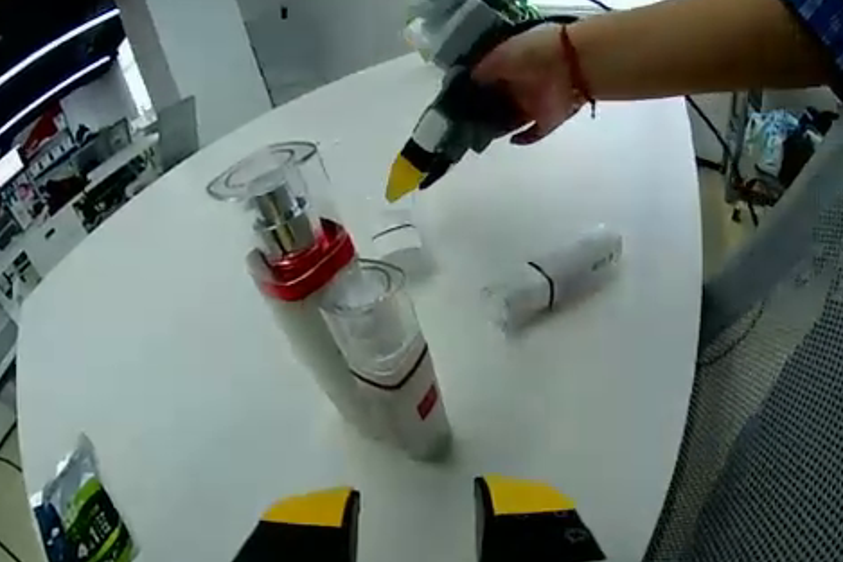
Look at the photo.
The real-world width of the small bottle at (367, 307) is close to 3.2 centimetres.
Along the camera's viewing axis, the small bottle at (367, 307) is 12.7 centimetres out.
